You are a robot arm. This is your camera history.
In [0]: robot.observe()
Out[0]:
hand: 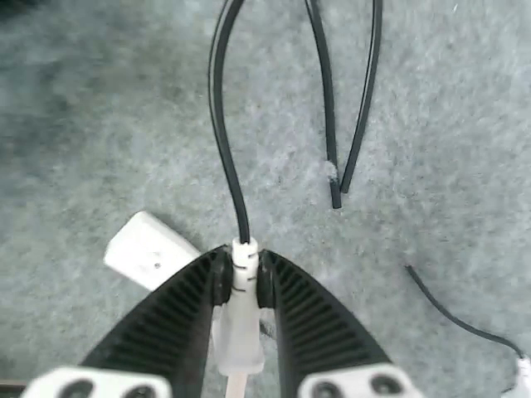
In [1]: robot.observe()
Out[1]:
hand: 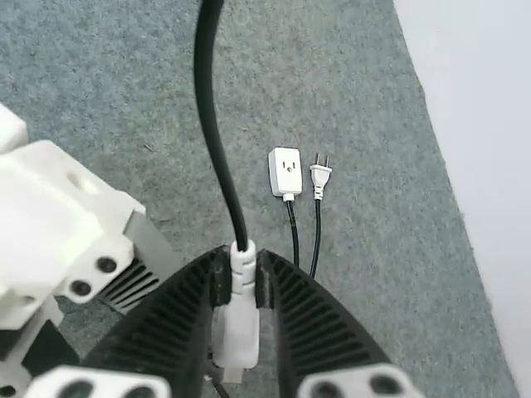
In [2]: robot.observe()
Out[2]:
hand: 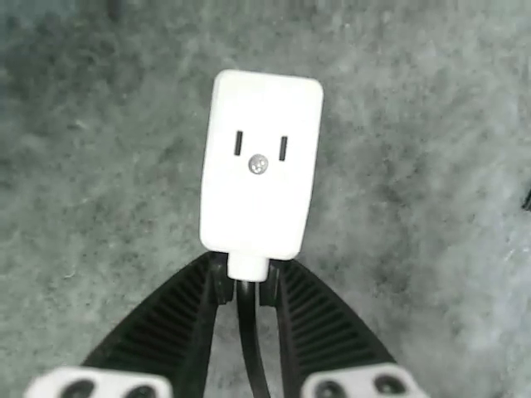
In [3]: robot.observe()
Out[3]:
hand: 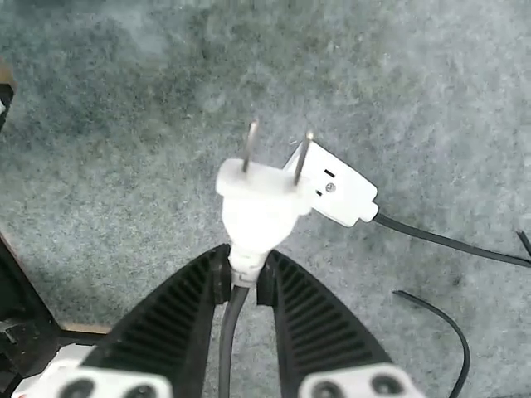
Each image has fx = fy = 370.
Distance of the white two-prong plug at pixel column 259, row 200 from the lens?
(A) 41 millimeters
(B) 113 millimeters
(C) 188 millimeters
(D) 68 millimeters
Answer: B
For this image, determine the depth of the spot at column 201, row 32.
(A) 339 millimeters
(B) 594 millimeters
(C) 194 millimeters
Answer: C
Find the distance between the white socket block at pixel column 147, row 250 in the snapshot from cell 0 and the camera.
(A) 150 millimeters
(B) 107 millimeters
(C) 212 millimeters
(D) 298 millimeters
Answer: C
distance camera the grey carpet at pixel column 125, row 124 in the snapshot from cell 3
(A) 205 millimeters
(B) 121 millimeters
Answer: A
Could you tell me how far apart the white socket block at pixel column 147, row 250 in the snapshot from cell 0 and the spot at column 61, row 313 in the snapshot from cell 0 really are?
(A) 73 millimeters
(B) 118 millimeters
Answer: A
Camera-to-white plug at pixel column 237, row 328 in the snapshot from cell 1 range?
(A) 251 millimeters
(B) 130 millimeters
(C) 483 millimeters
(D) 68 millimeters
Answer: B
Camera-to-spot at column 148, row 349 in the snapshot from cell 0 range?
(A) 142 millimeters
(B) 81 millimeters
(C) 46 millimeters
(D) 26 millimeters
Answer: B
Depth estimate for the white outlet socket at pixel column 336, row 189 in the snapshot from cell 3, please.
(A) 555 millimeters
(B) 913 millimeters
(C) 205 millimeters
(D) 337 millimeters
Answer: C
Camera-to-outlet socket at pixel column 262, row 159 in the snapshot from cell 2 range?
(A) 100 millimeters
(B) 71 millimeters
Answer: A
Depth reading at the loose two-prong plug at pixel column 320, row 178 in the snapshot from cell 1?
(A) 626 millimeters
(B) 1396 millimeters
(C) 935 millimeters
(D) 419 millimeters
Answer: D
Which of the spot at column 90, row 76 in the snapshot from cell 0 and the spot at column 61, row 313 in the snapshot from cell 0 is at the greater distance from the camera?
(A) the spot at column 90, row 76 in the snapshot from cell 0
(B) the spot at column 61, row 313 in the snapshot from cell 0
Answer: B
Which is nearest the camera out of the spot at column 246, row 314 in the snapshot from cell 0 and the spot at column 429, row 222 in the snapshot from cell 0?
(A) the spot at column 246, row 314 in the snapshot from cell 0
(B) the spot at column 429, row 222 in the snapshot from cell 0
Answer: A
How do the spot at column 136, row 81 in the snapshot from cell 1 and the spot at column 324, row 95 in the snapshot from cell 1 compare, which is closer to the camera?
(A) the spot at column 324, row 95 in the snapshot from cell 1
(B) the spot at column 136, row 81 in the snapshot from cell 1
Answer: B
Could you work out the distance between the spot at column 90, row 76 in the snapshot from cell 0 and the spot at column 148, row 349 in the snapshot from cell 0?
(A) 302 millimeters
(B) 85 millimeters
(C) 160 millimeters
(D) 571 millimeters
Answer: C
